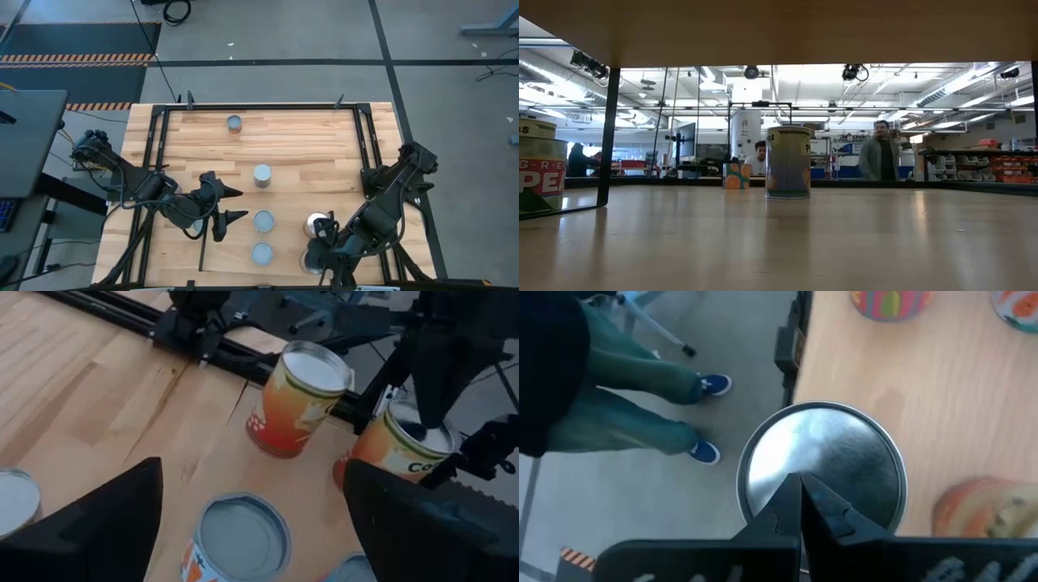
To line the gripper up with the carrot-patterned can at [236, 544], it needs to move 0.2 in to the left.
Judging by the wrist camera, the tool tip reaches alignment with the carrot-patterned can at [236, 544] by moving down.
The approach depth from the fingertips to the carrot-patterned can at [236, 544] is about 3.8 in.
